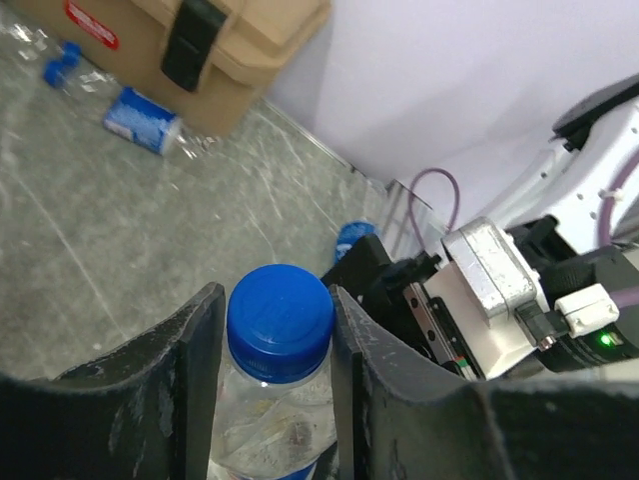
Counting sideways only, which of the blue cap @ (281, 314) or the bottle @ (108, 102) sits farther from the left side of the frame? the blue cap
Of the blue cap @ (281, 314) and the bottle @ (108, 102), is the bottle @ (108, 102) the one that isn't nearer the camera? yes
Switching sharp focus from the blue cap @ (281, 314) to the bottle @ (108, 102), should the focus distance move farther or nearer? farther
